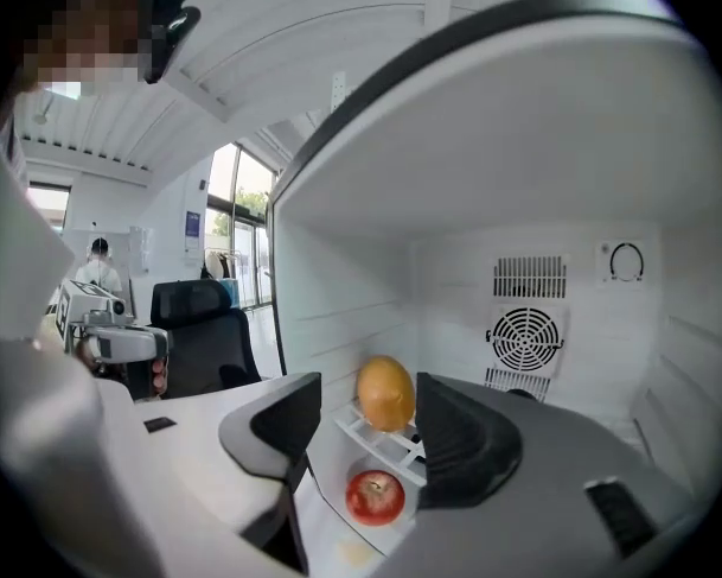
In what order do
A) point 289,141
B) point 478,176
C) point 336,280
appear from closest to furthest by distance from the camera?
point 478,176 → point 336,280 → point 289,141

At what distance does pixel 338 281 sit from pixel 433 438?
0.163m

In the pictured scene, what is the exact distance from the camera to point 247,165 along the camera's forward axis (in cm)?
369.9

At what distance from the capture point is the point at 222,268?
2.847 meters

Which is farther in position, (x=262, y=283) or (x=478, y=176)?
(x=262, y=283)

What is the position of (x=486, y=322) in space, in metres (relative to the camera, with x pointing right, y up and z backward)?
(0.160, -0.043, -0.199)

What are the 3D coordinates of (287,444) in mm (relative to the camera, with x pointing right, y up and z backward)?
(-32, -67, -61)

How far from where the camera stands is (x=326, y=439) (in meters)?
0.189

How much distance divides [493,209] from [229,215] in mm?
4896

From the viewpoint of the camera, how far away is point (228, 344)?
2.259 ft

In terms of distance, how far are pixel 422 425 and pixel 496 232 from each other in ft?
0.701

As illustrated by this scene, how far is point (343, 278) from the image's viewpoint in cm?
20.2

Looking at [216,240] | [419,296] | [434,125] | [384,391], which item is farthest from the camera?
[216,240]

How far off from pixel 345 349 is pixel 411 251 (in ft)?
0.572

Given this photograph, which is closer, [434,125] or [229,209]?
[434,125]

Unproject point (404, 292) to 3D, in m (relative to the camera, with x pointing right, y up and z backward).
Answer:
(0.069, -0.006, -0.277)

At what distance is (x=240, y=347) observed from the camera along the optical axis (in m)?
0.733

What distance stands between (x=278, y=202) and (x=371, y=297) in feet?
0.504

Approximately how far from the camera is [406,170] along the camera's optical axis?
9.1cm

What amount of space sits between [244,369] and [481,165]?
0.999 meters

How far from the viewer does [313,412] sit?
83 mm

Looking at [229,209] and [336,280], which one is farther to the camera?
[229,209]

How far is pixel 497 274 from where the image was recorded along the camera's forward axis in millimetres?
185
